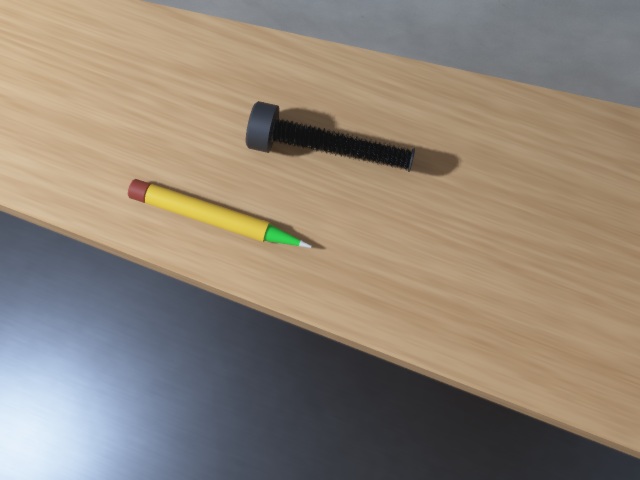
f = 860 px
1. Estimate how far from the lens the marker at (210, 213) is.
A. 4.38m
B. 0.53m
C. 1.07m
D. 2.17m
B
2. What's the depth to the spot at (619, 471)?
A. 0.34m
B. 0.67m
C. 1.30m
C
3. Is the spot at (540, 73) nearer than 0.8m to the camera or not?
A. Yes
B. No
A
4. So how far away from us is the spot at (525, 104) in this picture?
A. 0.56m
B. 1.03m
A
